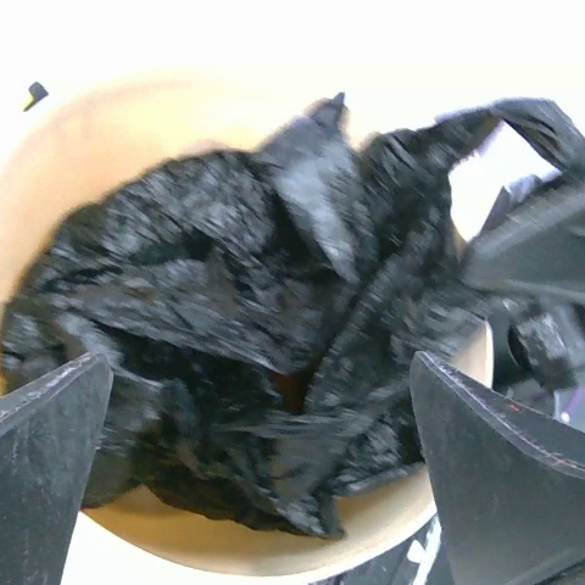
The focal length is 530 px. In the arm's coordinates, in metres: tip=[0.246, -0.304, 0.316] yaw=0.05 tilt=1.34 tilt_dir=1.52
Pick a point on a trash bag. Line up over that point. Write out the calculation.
Trash bag: at (251, 277)
Spot straight below the gripper: (191, 425)
Gap right in the picture ≈ 0.031 m
Gap up in the picture ≈ 0.086 m
Picture right, in the arm's axes = (cos(yaw), sin(yaw)) = (cos(0.05), sin(0.05)) = (0.999, 0.050)
Picture up, in the arm's axes = (-sin(yaw), cos(yaw)) = (-0.050, 0.999)
Move = gap right × picture right + gap up × picture up = 0.031 × (0.999, 0.050) + 0.086 × (-0.050, 0.999) = (0.027, 0.087) m
Goal = tip + move = (0.246, -0.304) + (0.027, 0.087) = (0.273, -0.217) m
Distance to move = √(0.027² + 0.087²) = 0.091 m
Lined up before moving (within 0.02 m)? 0.091 ≥ 0.02, so no
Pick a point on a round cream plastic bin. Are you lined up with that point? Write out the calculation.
Round cream plastic bin: at (148, 118)
Spot straight below the gripper: (191, 425)
Gap right in the picture ≈ -0.034 m
Gap up in the picture ≈ 0.155 m
Picture right, in the arm's axes = (cos(yaw), sin(yaw)) = (cos(0.05), sin(0.05)) = (0.999, 0.050)
Picture up, in the arm's axes = (-sin(yaw), cos(yaw)) = (-0.050, 0.999)
Move = gap right × picture right + gap up × picture up = -0.034 × (0.999, 0.050) + 0.155 × (-0.050, 0.999) = (-0.042, 0.153) m
Goal = tip + move = (0.246, -0.304) + (-0.042, 0.153) = (0.204, -0.151) m
Distance to move = √((-0.042)² + 0.153²) = 0.159 m
Lined up (within 0.02 m)? 0.159 ≥ 0.02, so no
